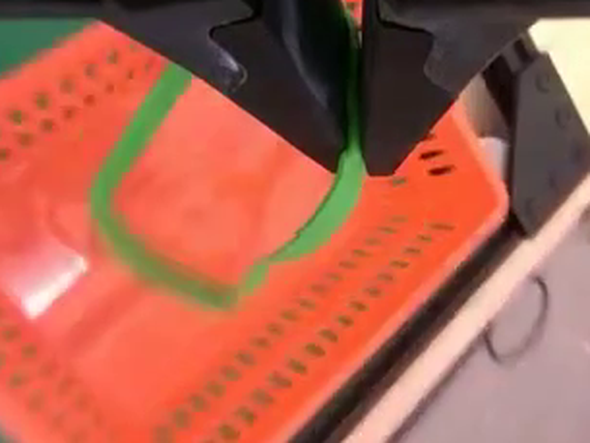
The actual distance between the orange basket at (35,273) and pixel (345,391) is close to 11.1 cm.
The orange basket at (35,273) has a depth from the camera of 20.2 cm.
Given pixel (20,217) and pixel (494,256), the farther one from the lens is pixel (494,256).
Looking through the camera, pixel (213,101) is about 22.1 cm away.
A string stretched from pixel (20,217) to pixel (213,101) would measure 6.8 cm.
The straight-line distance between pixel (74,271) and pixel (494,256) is 16.0 cm.
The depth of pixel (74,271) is 20.7 cm.
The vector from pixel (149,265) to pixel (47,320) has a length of 3.3 cm.
